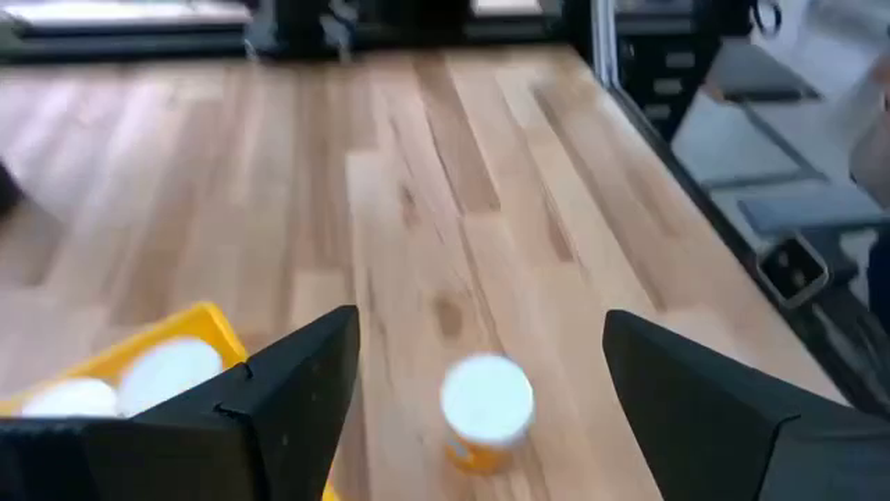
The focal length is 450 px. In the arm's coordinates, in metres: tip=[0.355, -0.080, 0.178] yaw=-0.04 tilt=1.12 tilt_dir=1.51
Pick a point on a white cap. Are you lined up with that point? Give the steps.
White cap: at (487, 397)
Going straight down, the gripper lands: below the image
Gap right in the image ≈ 0.012 m
Gap up in the image ≈ 0.039 m
Image right, in the arm's axes = (cos(yaw), sin(yaw)) = (cos(-0.04), sin(-0.04)) = (0.999, -0.040)
Image up, in the arm's axes = (-sin(yaw), cos(yaw)) = (0.040, 0.999)
Move = gap right × image right + gap up × image up = 0.012 × (0.999, -0.040) + 0.039 × (0.040, 0.999) = (0.014, 0.038) m
Target = tip + move = (0.355, -0.080) + (0.014, 0.038) = (0.369, -0.042) m
Distance to move = √(0.014² + 0.038²) = 0.040 m
Lined up (within 0.02 m)? 0.040 ≥ 0.02, so no
